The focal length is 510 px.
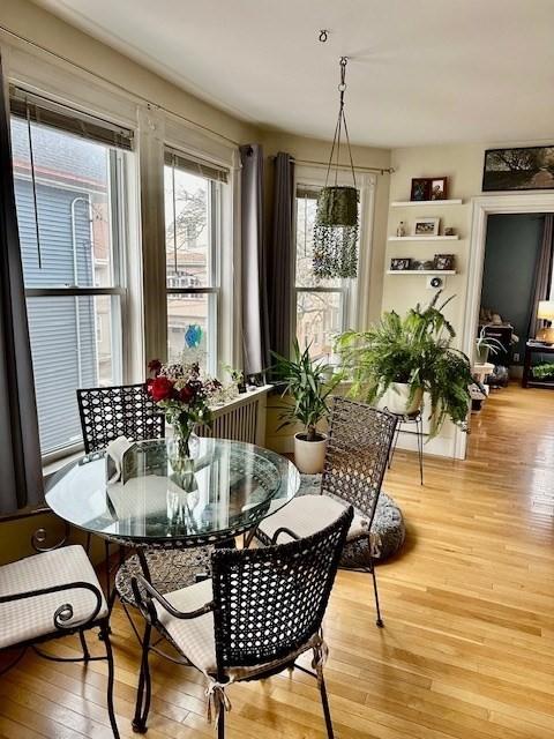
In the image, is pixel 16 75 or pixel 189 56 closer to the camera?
pixel 16 75

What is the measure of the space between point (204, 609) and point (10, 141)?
76.5 inches

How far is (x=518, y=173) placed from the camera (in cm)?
408

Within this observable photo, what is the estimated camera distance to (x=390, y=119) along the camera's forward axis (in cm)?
358

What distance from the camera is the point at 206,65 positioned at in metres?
2.73

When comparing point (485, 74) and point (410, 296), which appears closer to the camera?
point (485, 74)

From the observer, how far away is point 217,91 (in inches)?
123

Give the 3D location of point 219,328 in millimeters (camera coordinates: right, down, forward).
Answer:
(-432, -310, 3840)

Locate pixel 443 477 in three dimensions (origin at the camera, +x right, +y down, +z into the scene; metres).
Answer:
(1.34, 0.87, 4.09)

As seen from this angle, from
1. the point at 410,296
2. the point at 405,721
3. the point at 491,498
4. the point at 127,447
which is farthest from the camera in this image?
the point at 410,296

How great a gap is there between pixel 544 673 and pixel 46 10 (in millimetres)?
3461

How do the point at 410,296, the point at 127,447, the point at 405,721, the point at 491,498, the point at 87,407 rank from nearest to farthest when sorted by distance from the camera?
1. the point at 405,721
2. the point at 127,447
3. the point at 87,407
4. the point at 491,498
5. the point at 410,296

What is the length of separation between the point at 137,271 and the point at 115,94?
90 cm

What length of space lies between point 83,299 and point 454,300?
3101 millimetres

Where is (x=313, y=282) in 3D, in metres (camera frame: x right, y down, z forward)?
(0.32, -0.76, 4.43)

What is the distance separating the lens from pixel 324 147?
425 centimetres

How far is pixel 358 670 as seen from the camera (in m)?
2.03

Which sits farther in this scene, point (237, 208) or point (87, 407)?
point (237, 208)

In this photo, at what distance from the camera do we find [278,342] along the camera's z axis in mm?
4219

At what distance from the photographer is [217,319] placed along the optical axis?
3.81m

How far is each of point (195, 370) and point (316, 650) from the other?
1.09m

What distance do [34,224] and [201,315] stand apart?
147cm

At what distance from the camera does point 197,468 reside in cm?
223
